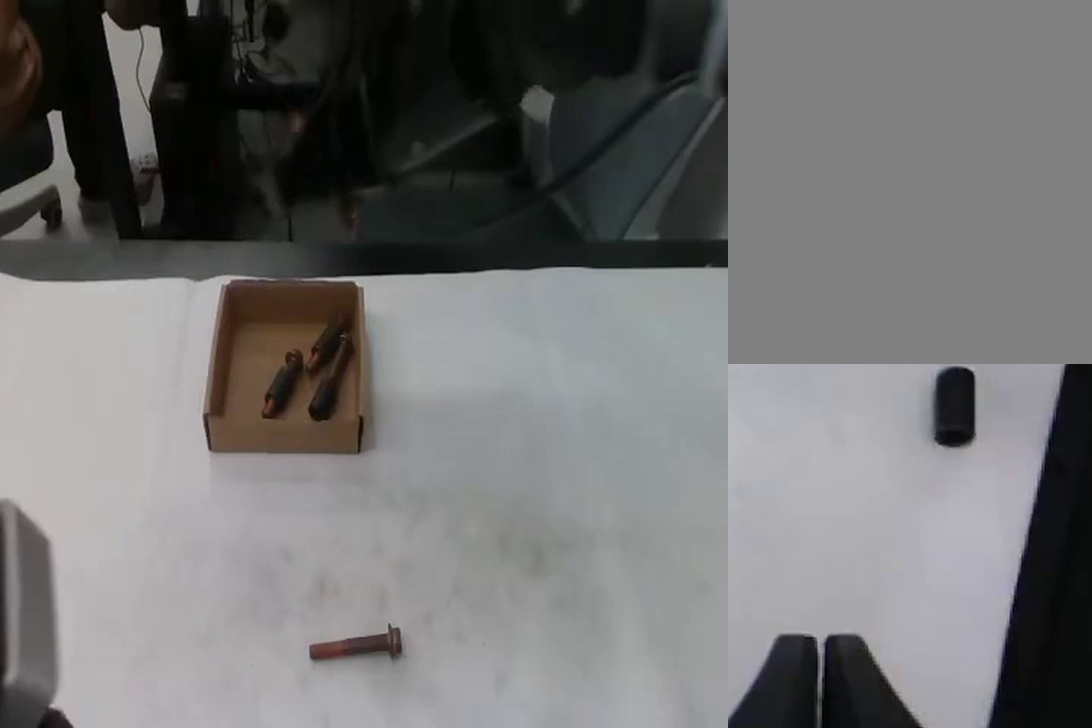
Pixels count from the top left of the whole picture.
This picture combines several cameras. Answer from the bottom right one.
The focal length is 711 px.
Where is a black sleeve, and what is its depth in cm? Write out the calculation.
Location: (953, 405)
Endpoints: (954, 367), (954, 447)
Apparent size = 447 - 367 = 80 px
Physical size ≈ 3.6 cm
Depth = focal length · physical size / apparent size = 711 · 3.6 / 80 = 32.0 cm
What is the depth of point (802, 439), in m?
0.313
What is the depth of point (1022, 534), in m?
0.301
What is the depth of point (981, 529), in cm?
30.1
